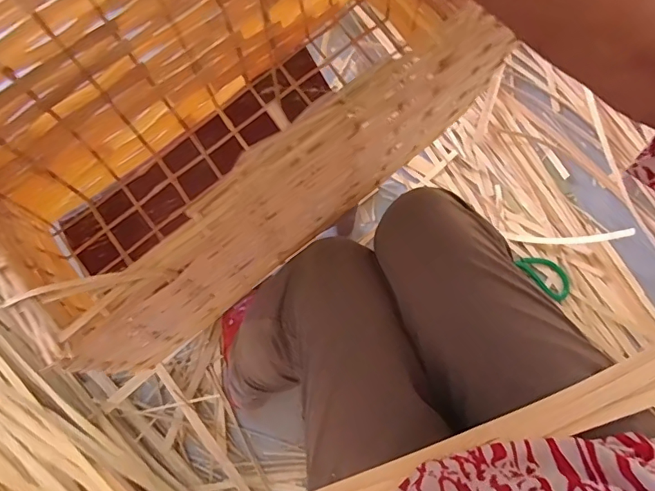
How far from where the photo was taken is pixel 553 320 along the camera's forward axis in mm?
403

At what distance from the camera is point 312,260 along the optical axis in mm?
444

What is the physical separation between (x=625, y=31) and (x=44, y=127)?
0.401m

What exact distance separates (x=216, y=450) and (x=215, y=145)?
0.514 meters

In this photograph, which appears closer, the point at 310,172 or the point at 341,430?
the point at 310,172

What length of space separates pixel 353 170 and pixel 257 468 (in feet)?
2.025

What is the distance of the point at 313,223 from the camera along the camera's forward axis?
1.414 ft

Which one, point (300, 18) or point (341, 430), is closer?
point (341, 430)

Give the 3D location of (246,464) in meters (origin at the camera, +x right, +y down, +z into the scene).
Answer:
(-0.136, 0.368, 0.806)

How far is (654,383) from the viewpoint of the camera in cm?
39.4

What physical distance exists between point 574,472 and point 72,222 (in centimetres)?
50.8

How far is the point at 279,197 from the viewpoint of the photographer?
33.7 centimetres

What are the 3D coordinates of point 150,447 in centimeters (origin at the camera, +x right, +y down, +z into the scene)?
(-29.2, 33.3, 79.2)

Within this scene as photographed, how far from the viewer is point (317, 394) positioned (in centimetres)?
41.7

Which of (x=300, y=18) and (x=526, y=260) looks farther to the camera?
(x=526, y=260)

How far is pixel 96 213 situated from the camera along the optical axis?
1.644 ft

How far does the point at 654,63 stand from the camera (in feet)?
0.572

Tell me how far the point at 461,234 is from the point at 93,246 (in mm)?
366

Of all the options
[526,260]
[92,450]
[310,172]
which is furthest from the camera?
[526,260]

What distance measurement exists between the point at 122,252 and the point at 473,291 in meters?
0.345

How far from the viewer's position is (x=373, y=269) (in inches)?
16.94

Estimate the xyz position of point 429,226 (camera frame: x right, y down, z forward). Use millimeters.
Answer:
(83, -16, 394)

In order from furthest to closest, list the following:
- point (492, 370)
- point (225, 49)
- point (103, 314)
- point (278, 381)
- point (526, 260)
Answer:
1. point (526, 260)
2. point (278, 381)
3. point (225, 49)
4. point (492, 370)
5. point (103, 314)
